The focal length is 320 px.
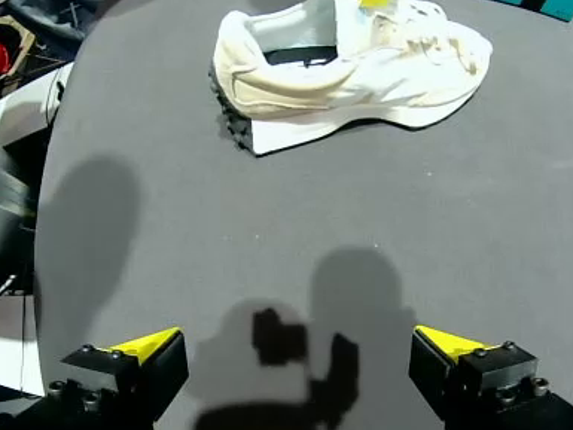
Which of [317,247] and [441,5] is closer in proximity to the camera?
[317,247]

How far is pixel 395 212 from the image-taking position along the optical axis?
0.26 metres

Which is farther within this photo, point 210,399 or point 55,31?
point 55,31

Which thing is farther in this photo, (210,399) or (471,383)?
(210,399)

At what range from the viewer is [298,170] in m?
0.28

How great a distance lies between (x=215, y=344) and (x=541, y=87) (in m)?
0.50

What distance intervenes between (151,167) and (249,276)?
0.14 metres

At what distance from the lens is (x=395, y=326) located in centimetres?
23.4

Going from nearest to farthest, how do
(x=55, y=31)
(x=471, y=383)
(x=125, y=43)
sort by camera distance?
(x=471, y=383)
(x=125, y=43)
(x=55, y=31)

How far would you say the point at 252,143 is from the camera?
0.28 meters

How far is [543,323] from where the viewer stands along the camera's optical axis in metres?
0.22

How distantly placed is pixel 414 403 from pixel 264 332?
0.14 m

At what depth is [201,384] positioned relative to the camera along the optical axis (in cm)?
22.7

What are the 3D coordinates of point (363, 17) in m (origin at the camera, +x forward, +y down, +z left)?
(0.208, -0.156, -0.060)

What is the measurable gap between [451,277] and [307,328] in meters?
0.13

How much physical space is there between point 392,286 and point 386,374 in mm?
74

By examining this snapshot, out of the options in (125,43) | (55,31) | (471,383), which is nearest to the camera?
(471,383)

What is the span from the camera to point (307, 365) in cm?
22.9

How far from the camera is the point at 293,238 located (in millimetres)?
261

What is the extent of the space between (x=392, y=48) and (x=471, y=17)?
0.28m

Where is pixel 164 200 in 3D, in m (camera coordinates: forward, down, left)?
(0.277, -0.014, 0.113)

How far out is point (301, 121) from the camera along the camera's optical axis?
27.7cm

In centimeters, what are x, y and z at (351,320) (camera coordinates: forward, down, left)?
(23.8, 8.4, -5.2)
